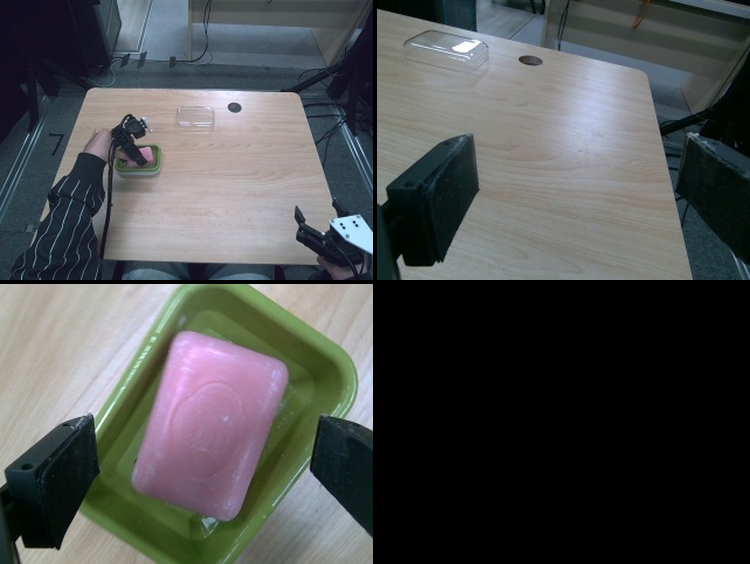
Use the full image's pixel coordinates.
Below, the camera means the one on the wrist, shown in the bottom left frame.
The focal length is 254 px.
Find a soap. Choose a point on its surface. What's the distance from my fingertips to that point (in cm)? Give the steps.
Where the fingertips would meet: at (201, 428), depth ≈ 11.2 cm
Soap: at (211, 424), depth ≈ 10.6 cm
Forward = object depth - fingertip depth = 10.6 - 11.2 = -0.6 cm
Right of the fingertips ≈ 0.4 cm
Down from the fingertips ≈ -0.2 cm
Total distance = √(forward² + right² + down²) = √((-0.6)² + 0.4² + (-0.2)²) = 0.7 cm
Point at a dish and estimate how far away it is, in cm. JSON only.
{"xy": [332, 372], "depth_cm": 11.1}
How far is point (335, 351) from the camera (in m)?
0.105
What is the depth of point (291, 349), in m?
0.118
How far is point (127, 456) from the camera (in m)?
0.143
